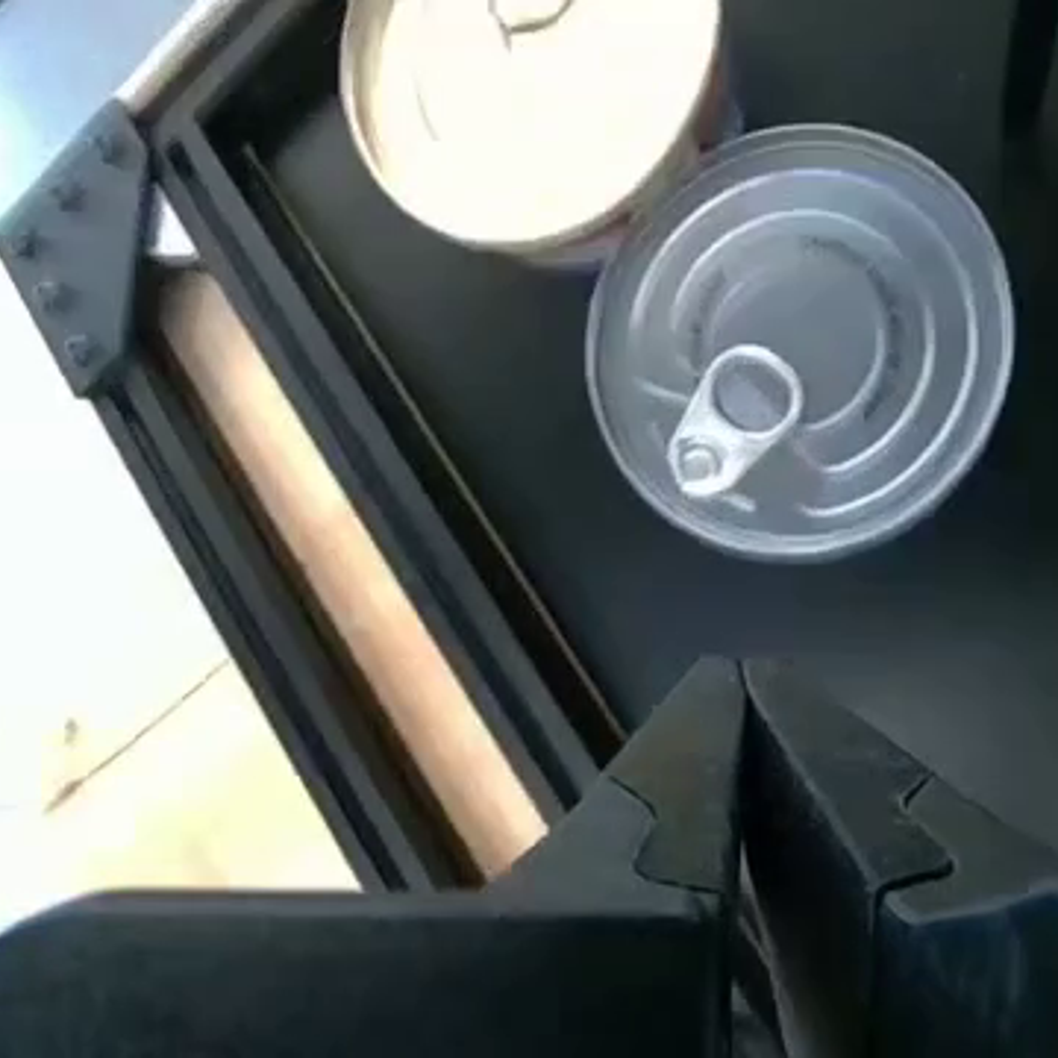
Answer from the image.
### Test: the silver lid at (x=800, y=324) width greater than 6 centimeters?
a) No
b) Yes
b

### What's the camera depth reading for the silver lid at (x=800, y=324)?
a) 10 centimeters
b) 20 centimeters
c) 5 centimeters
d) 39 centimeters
b

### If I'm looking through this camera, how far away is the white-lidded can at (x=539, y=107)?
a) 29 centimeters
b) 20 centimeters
b

